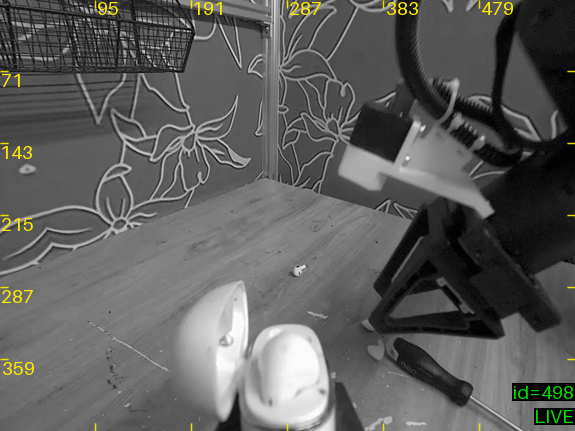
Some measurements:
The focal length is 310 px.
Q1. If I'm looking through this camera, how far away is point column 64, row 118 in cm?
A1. Roughly 50.6 centimeters.

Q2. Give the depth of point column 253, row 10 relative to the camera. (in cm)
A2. Roughly 74.3 centimeters.

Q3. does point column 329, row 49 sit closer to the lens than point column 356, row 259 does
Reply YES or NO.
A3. NO.

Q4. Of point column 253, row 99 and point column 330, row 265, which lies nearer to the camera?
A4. Point column 330, row 265.

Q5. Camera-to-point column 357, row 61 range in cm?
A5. Roughly 72.1 centimeters.

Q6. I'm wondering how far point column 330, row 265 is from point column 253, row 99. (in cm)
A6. Roughly 53.0 centimeters.

